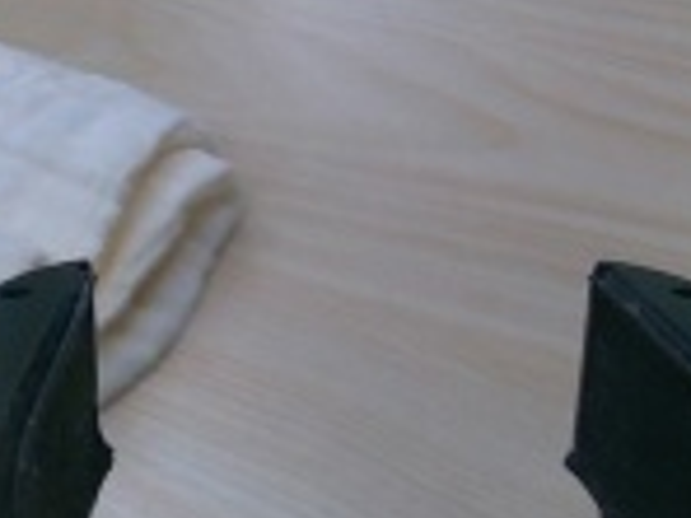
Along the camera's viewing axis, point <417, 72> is 0.243 m out.
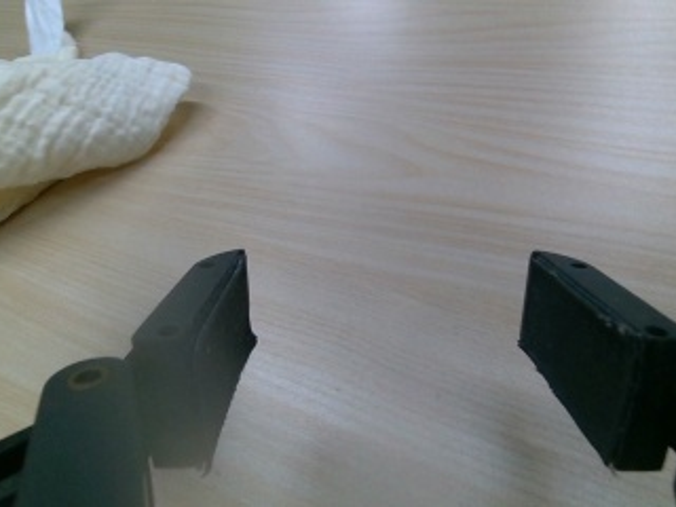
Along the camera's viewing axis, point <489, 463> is 0.114 m out.
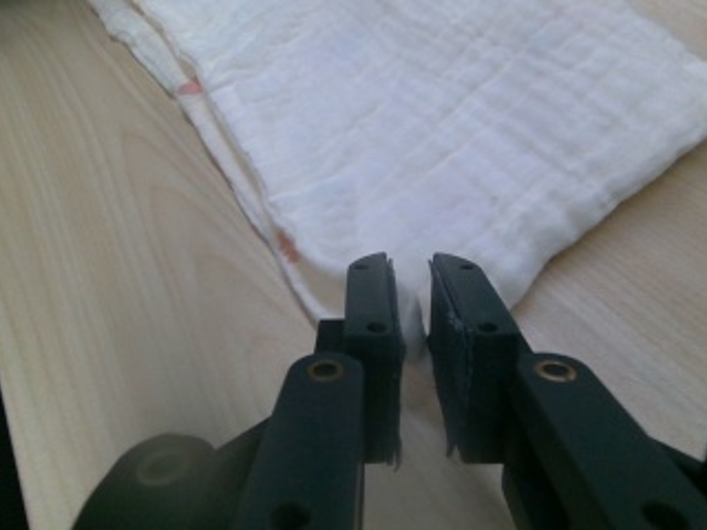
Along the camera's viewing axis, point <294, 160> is 0.161 m out.
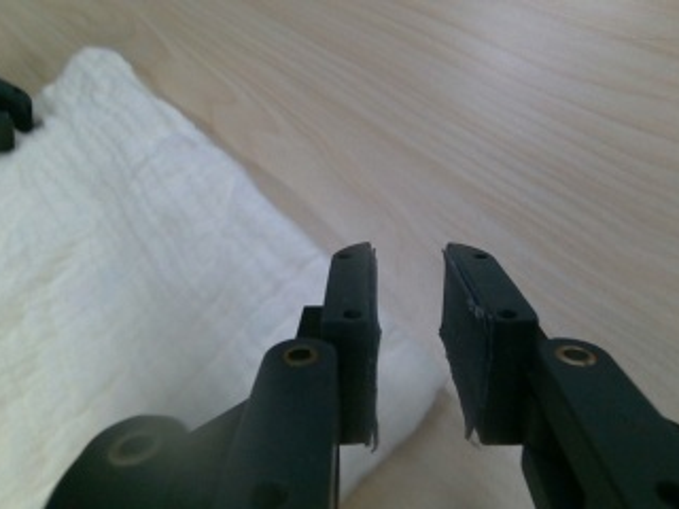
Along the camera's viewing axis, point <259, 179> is 0.207 m out.
